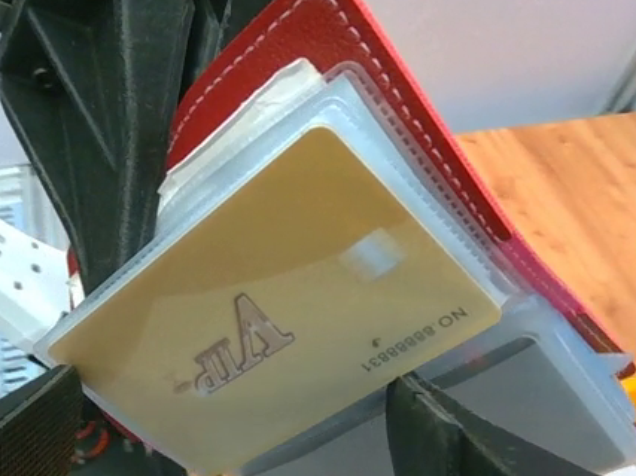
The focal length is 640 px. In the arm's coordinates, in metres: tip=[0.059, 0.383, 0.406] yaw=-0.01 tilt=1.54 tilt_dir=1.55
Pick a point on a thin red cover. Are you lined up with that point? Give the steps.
Thin red cover: pixel (315, 26)
Where the gripper would land if lowered straight down: (233, 382)
Gap right in the image ≈ 0.009 m
Gap up in the image ≈ 0.020 m
Image right, in the arm's axes = (cos(yaw), sin(yaw)) = (cos(-0.01), sin(-0.01)) = (1.000, -0.010)
Image up, in the arm's axes = (-sin(yaw), cos(yaw)) = (0.010, 1.000)
Move = gap right · image right + gap up · image up = 0.009 · (1.000, -0.010) + 0.020 · (0.010, 1.000) = (0.009, 0.020) m
Goal = tip + move = (0.059, 0.383) + (0.009, 0.020) = (0.068, 0.403) m
Length of the move = √(0.009² + 0.020²) = 0.022 m
Lined up (within 0.02 m)? 0.022 ≥ 0.02, so no
